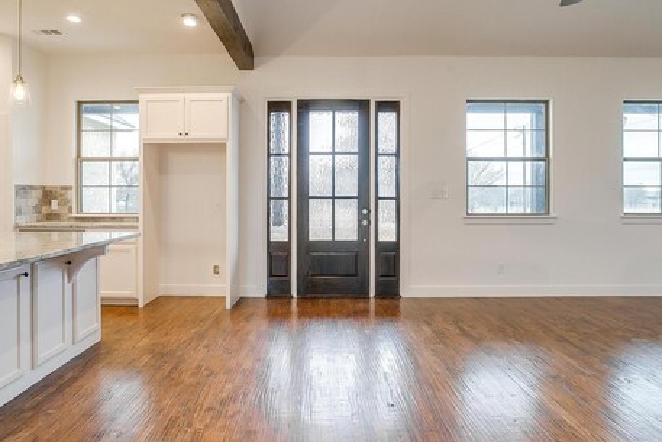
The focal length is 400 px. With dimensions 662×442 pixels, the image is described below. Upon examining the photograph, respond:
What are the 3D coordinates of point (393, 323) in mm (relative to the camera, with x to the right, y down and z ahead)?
(596, 970, 3894)

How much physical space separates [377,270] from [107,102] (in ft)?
12.5

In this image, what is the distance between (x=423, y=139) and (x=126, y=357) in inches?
144

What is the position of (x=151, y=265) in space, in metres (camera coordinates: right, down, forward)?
(-2.03, 0.50, 4.63)

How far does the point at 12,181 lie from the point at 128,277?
1.64m

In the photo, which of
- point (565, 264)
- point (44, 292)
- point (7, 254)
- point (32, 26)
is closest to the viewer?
point (7, 254)

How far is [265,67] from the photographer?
468 cm

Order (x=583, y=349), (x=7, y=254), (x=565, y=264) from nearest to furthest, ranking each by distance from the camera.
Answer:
(x=7, y=254) → (x=583, y=349) → (x=565, y=264)

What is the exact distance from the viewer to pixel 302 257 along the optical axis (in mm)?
4811

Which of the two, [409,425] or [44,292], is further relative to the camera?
[44,292]

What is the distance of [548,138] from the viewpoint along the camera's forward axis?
479 centimetres

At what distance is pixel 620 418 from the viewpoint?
7.47ft

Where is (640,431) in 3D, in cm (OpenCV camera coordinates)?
(163, 110, 215)

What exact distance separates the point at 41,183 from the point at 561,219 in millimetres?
6191

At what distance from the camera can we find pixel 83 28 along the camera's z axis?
4.07 m

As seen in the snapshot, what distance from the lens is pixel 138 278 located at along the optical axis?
4441mm

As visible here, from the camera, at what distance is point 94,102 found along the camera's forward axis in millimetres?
4840

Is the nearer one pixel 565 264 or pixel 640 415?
pixel 640 415

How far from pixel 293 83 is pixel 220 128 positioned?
1.06 m

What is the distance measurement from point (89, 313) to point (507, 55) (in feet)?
16.5

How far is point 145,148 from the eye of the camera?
4401 mm

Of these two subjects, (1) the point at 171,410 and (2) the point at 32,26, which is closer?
(1) the point at 171,410

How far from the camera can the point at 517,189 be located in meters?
4.85
